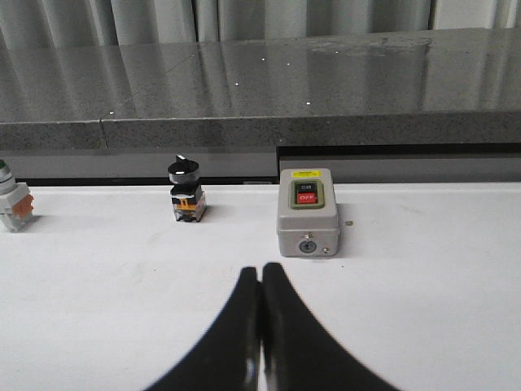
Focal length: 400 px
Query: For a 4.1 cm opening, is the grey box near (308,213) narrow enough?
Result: no
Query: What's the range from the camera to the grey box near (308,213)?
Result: approximately 0.373 m
